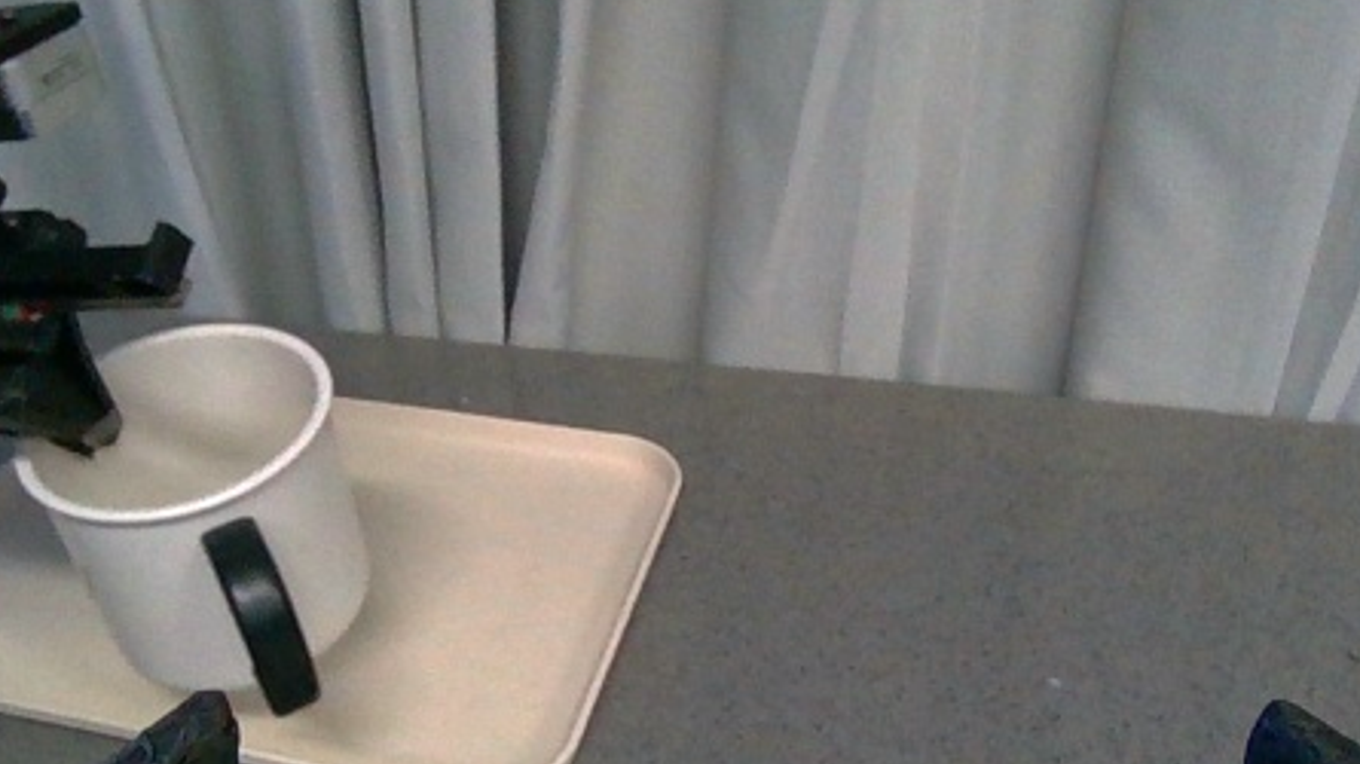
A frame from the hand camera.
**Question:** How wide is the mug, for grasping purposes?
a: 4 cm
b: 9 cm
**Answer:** b

